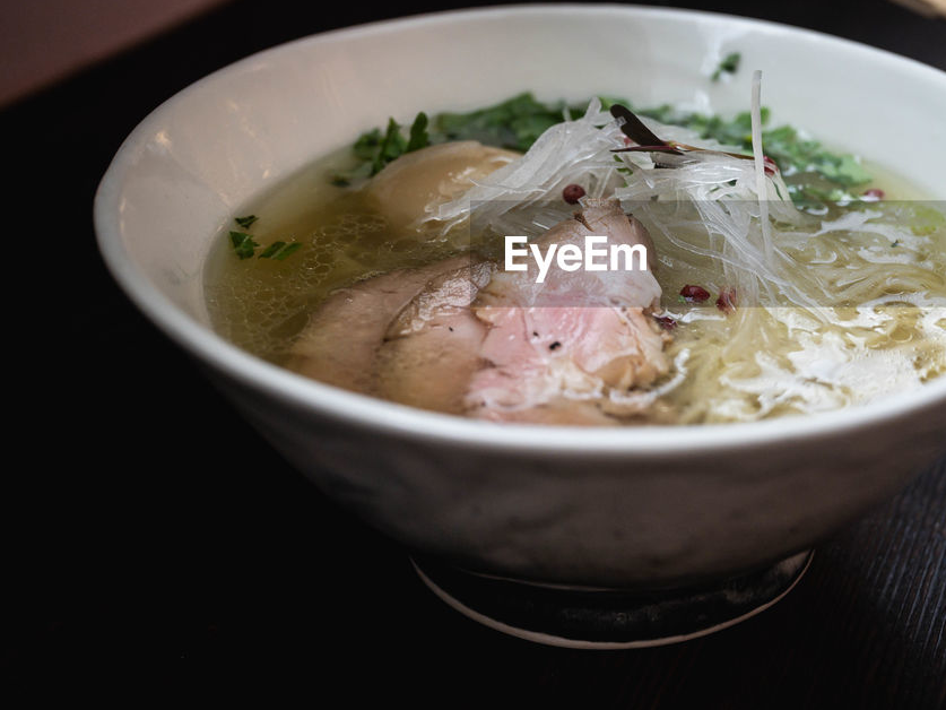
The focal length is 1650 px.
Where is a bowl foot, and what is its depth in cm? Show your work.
Position in the image: (608, 606)
Edge pixels: (440, 598), (796, 583)
Apparent size = √((796 - 440)² + (598 - 583)²) = 356 px
Real size ≈ 7.9 cm
Distance from the camera = focal length · real size / apparent size = 1650 · 7.9 / 356 = 36.6 cm
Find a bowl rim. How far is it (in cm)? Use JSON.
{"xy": [587, 438], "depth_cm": 29.7}
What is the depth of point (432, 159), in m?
0.46
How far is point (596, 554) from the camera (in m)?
0.32
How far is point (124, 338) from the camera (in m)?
0.46
